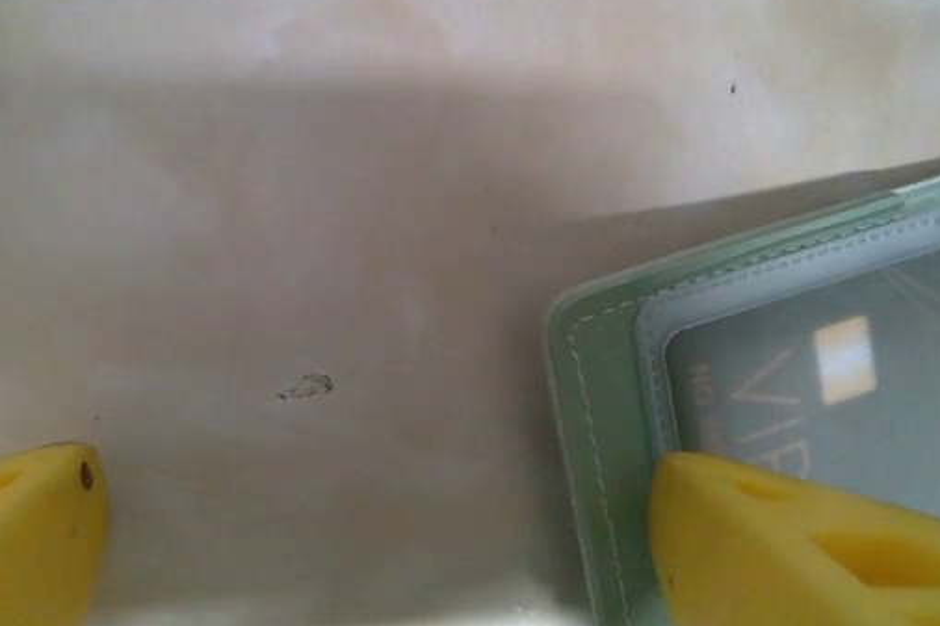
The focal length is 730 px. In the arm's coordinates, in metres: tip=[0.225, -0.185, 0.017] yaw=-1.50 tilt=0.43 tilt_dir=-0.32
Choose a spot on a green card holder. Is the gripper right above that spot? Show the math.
Green card holder: at (599, 400)
Where the gripper would land: (369, 461)
Error right in the picture ≈ 0.029 m
Error up in the picture ≈ 0.011 m
Picture right, in the arm's axes = (cos(yaw), sin(yaw)) = (cos(-1.50), sin(-1.50)) = (0.071, -0.997)
Picture up, in the arm's axes = (-sin(yaw), cos(yaw)) = (0.997, 0.071)
Move = error right * picture right + error up * picture up = 0.029 * (0.071, -0.997) + 0.011 * (0.997, 0.071) = (0.013, -0.028) m
New position = tip + move = (0.225, -0.185) + (0.013, -0.028) = (0.238, -0.213) m
Distance to move = sqrt(0.013^2 + (-0.028)^2) = 0.031 m
Lined up (within 0.02 m)? 0.031 >= 0.02, so no
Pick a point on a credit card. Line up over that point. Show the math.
Credit card: at (877, 407)
Where the gripper would land: (369, 461)
Error right in the picture ≈ 0.070 m
Error up in the picture ≈ 0.008 m
Picture right, in the arm's axes = (cos(yaw), sin(yaw)) = (cos(-1.50), sin(-1.50)) = (0.071, -0.997)
Picture up, in the arm's axes = (-sin(yaw), cos(yaw)) = (0.997, 0.071)
Move = error right * picture right + error up * picture up = 0.070 * (0.071, -0.997) + 0.008 * (0.997, 0.071) = (0.013, -0.069) m
New position = tip + move = (0.225, -0.185) + (0.013, -0.069) = (0.238, -0.254) m
Distance to move = sqrt(0.013^2 + (-0.069)^2) = 0.070 m
Already lined up (within 0.02 m)? 0.070 >= 0.02, so no
